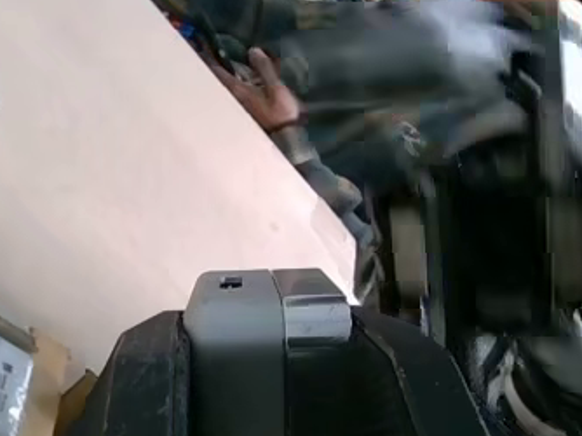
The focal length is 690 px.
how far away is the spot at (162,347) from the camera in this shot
3.3 in
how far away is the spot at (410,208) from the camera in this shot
6.3 in
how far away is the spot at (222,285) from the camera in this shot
4.0 in
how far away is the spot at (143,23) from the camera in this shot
25.1 in
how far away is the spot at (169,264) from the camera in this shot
16.0 in
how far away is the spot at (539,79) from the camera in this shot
5.9 in
